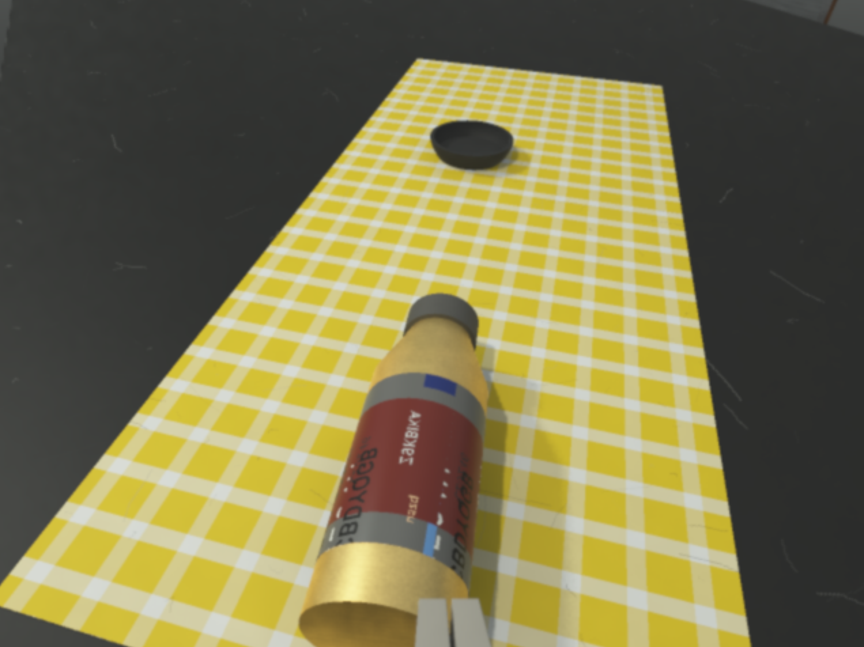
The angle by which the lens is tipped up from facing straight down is 48 degrees.
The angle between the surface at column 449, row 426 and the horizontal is 28 degrees.
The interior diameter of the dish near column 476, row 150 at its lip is 52 millimeters.
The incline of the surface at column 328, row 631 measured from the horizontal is 90 degrees.
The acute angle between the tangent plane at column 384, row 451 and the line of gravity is 69 degrees.
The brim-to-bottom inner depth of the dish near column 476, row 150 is 10 millimeters.
